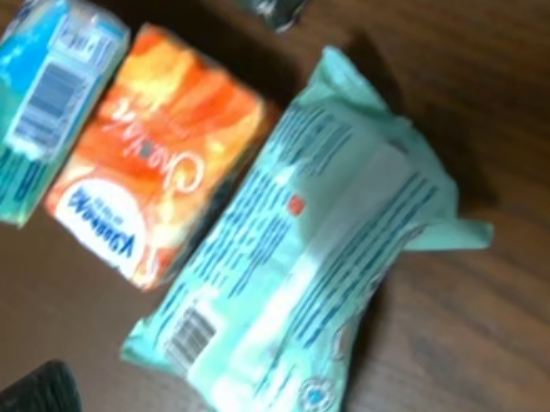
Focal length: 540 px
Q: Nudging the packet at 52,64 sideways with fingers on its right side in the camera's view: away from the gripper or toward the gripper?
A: Away from the gripper
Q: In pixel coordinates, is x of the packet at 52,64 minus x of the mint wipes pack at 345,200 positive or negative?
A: Negative
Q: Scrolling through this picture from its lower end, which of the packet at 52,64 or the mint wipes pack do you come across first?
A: The mint wipes pack
